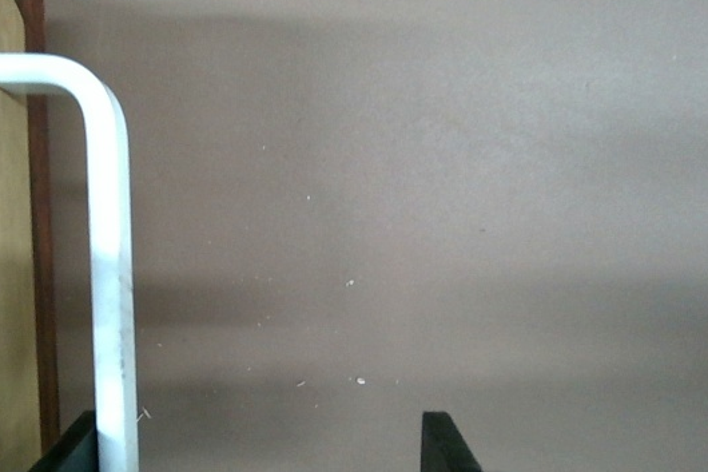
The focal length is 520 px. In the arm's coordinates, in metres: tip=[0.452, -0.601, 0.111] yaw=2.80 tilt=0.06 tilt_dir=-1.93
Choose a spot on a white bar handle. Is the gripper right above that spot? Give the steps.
White bar handle: pixel (19, 72)
Where the gripper would land: (282, 348)
Error right in the picture ≈ -0.062 m
Error up in the picture ≈ 0.109 m
Picture right, in the arm's axes = (cos(yaw), sin(yaw)) = (cos(2.80), sin(2.80)) = (-0.942, 0.335)
Picture up, in the arm's axes = (-sin(yaw), cos(yaw)) = (-0.335, -0.942)
Move = error right · picture right + error up · picture up = -0.062 · (-0.942, 0.335) + 0.109 · (-0.335, -0.942) = (0.022, -0.123) m
New position = tip + move = (0.452, -0.601) + (0.022, -0.123) = (0.474, -0.724) m
Length of the move = √(0.022² + (-0.123)²) = 0.125 m
Lined up (within 0.02 m)? 0.125 ≥ 0.02, so no
